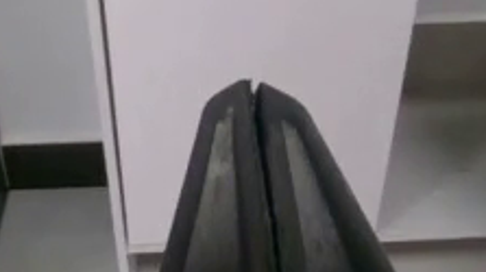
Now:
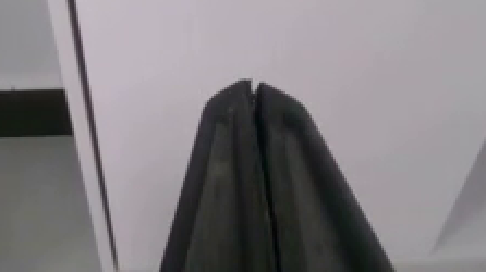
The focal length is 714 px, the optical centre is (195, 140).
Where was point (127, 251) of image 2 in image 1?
[135, 227]
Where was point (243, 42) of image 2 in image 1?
[213, 34]
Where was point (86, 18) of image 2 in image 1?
[109, 15]
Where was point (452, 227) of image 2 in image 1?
[393, 217]
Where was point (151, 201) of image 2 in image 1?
[153, 175]
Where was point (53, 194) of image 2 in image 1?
[73, 231]
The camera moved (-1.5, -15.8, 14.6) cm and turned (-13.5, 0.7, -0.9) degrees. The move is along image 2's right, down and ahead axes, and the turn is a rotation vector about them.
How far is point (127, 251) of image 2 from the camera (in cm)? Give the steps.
Match in image 1: (135, 227)
Lens distortion: small
Without the rotation = (135, 227) rotated by (13.5, -0.7, 0.9) degrees = (126, 57)
Shift in y = 57 - 251 = -194 px
Pixels from centre = 57 - 140 = -83 px
Depth = (focal length * move down - pixels from centre * move ahead) / shift = (714 * (-15.8) - (-83) * 14.6) / (-194) = (-11281.2 - (-1211.8)) / (-194) = -10069.4 / (-194) = 51.9 cm
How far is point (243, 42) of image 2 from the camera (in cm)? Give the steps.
Match in image 1: (213, 34)
Lens distortion: small
Without the rotation = (213, 34) rotated by (13.5, -0.7, 0.9) degrees = (208, -147)
Shift in y = -147 - 42 = -189 px
Pixels from centre = -147 - 140 = -287 px
Depth = (focal length * move down - pixels from centre * move ahead) / shift = (714 * (-15.8) - (-287) * 14.6) / (-189) = (-11281.2 - (-4190.2)) / (-189) = -7091 / (-189) = 37.5 cm
